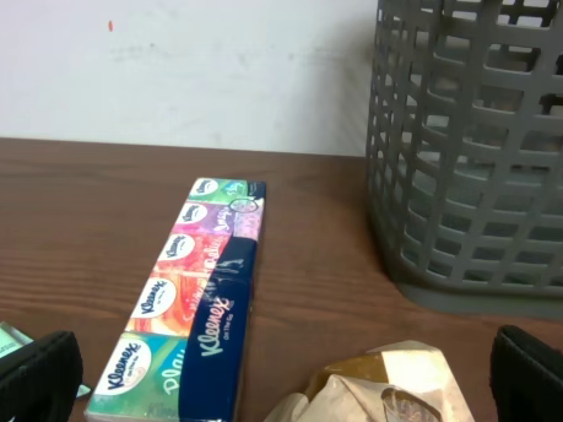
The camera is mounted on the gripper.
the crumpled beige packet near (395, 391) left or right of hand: Right.
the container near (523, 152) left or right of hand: Right.
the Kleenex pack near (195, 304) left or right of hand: Left.
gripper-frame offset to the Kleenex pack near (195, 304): Left: 4.8 cm, down: 9.5 cm and forward: 13.6 cm.
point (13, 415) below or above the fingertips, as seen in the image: Below.
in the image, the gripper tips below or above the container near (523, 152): Below.
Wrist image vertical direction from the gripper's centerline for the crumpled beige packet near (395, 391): Down.
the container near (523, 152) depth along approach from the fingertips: 16.3 cm.
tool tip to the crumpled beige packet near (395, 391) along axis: 8.3 cm.
